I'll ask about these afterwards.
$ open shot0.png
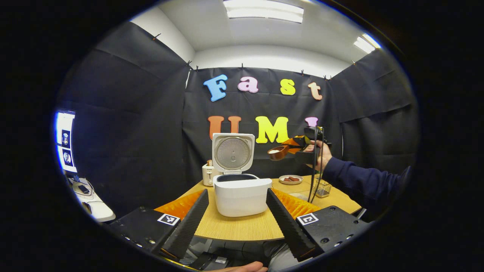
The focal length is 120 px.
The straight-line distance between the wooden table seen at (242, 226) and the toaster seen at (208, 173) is 49 cm.
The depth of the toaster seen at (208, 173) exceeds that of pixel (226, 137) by 14 cm.
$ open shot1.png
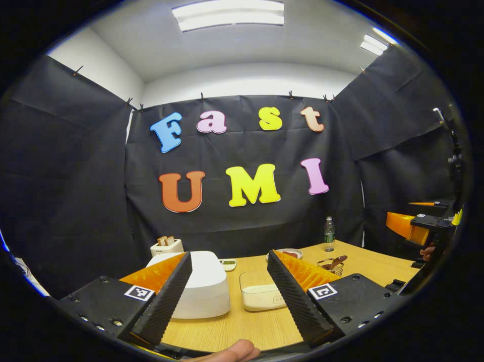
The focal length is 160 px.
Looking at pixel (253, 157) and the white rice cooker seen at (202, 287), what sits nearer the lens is the white rice cooker seen at (202, 287).
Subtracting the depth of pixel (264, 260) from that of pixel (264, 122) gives 39 cm.
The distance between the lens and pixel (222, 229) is 98 cm.
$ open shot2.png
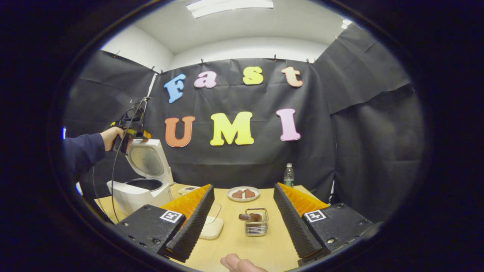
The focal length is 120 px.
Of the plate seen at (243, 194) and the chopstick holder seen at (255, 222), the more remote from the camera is the plate.
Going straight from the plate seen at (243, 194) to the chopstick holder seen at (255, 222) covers 42 cm.
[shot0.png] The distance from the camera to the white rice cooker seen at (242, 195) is 38 cm.
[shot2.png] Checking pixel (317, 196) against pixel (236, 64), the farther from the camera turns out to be pixel (236, 64).
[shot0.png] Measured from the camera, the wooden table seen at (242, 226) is 32 cm away.
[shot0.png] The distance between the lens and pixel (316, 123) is 113 cm.
